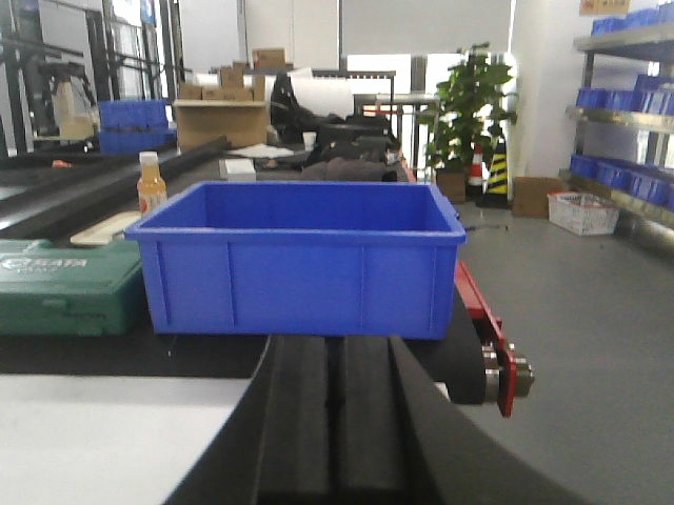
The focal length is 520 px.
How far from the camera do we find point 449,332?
0.79 meters

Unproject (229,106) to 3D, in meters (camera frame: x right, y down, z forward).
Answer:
(-0.556, -0.662, 2.705)

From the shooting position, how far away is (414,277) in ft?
2.41

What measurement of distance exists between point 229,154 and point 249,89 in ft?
1.37

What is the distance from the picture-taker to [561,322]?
8.254 feet

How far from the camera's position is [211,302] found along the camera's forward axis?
2.520ft

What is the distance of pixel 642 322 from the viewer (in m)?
2.52

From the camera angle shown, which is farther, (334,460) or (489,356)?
(489,356)

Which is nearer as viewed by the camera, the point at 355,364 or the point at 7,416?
the point at 355,364

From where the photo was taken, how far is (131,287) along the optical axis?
2.662 feet

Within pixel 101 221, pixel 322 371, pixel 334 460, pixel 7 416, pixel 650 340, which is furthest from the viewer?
pixel 650 340

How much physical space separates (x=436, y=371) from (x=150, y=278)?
17.06 inches

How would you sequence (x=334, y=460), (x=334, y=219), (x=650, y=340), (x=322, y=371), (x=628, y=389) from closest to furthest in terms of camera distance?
(x=334, y=460)
(x=322, y=371)
(x=334, y=219)
(x=628, y=389)
(x=650, y=340)

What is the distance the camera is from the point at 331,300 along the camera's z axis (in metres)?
0.76

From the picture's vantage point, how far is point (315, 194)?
1.04 metres

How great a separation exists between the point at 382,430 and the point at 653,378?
2369 mm

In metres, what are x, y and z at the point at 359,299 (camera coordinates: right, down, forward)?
(0.033, 0.094, 0.750)

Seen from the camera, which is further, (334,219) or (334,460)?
(334,219)

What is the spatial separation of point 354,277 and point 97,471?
0.39 m

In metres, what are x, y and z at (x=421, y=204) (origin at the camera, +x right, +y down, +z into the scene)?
(0.169, -0.059, 1.030)

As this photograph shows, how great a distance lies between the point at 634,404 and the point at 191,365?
1749 mm

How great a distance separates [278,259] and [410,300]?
0.20 metres

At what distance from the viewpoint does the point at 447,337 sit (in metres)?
0.78
